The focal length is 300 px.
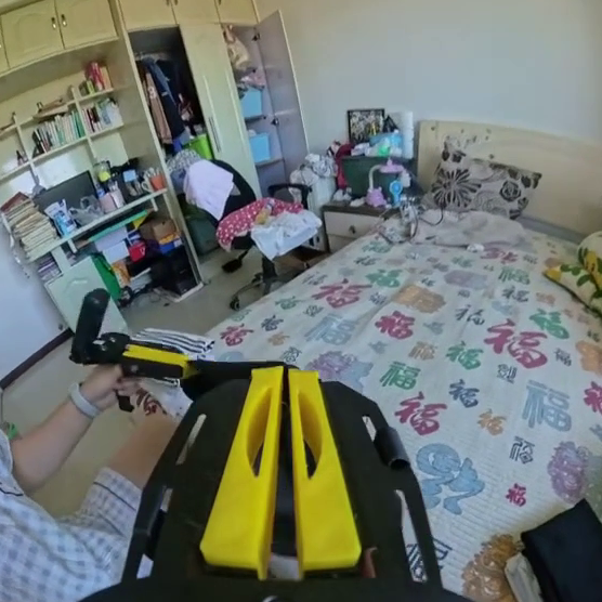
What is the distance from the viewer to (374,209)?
237.0 cm

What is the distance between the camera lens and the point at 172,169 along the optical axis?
255.9 cm

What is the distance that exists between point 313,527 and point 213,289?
304.2cm

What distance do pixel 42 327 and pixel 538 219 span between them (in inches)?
177.54

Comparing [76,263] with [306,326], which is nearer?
[306,326]

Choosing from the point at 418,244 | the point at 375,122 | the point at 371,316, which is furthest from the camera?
the point at 375,122

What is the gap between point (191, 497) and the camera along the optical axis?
2.32 inches

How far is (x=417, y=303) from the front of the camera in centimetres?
124.6

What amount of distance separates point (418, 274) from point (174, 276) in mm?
2321

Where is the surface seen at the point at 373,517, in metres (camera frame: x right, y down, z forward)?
(0.018, 0.048, 0.056)

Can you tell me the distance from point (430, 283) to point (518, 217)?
1.181 metres

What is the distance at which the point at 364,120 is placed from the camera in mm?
2550

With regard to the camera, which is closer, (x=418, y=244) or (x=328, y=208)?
(x=418, y=244)

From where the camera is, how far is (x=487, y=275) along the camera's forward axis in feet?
4.457

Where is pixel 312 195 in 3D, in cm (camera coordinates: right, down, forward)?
(10.2, -92.7, 263.7)

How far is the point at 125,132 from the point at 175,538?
3.502 metres

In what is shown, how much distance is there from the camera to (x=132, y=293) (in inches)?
121.45

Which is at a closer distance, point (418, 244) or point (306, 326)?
point (306, 326)

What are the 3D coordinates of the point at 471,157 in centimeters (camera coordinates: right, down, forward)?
(125.1, -113.5, 201.4)

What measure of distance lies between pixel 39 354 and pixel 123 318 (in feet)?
3.692

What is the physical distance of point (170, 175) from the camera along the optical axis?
8.479 ft

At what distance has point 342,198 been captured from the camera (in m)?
2.646

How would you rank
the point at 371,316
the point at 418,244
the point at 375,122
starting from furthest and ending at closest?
the point at 375,122 > the point at 418,244 > the point at 371,316
